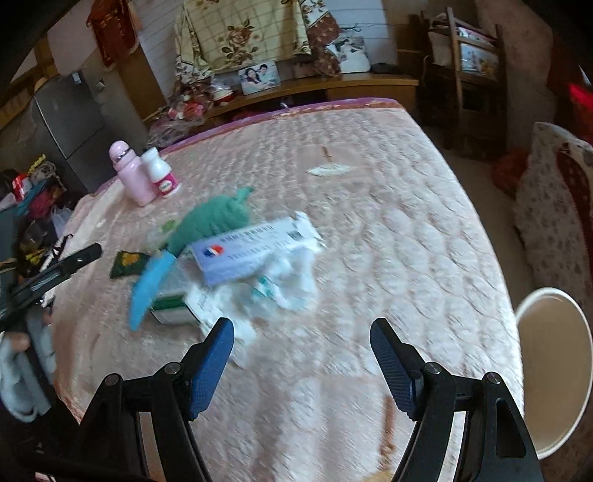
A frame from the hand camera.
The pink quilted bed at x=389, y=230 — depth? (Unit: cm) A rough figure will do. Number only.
23

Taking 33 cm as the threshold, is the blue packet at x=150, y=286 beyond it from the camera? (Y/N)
N.

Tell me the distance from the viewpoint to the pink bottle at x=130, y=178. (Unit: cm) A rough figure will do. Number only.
37

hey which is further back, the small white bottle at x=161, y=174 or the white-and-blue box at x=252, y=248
small white bottle

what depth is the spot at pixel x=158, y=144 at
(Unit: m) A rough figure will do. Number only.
1.20

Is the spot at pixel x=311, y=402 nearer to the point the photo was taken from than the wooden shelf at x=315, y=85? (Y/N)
Y.

